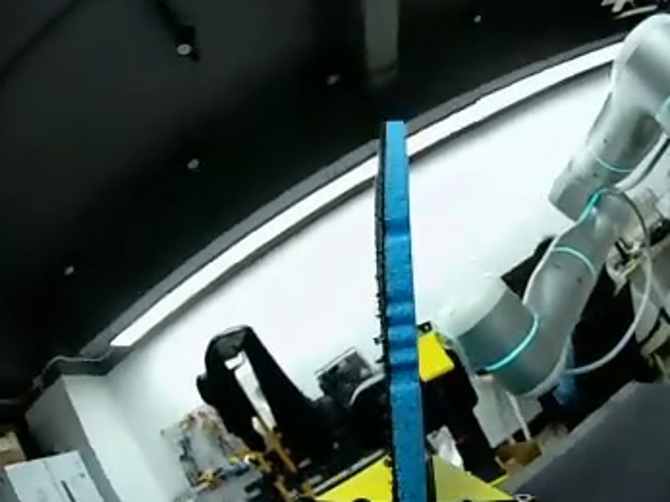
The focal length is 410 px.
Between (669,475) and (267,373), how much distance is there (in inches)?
84.57

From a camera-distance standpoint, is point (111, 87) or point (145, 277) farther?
point (145, 277)

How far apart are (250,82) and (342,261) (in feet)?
5.27

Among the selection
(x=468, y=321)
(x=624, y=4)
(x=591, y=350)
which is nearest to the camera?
(x=468, y=321)

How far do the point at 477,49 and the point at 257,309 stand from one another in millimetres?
3060

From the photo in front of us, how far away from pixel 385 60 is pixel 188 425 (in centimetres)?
336.9

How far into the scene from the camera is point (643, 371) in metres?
1.57

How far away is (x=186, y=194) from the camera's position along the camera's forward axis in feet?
10.82

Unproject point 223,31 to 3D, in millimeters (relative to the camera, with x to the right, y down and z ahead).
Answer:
(-753, -1370, 2234)

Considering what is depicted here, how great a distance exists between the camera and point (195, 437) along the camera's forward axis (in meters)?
3.14

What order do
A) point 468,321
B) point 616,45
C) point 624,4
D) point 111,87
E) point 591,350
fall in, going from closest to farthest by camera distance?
1. point 468,321
2. point 591,350
3. point 111,87
4. point 624,4
5. point 616,45

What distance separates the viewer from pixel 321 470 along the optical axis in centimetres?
250.8

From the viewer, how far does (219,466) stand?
3027 mm

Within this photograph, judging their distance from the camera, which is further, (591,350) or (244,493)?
(244,493)

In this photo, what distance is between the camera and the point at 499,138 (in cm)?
343.7

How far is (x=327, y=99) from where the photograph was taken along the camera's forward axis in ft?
11.00

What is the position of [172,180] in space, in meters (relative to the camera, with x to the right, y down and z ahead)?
(-1.380, -0.613, 3.231)

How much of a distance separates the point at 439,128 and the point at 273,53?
150.0 centimetres

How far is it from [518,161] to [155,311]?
10.969ft

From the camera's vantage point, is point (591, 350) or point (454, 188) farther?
point (454, 188)

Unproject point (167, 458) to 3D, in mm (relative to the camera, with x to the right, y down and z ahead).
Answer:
(-1608, 1772, 3130)

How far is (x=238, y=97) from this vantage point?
9.399 feet

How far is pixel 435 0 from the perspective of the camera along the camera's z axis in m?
2.86
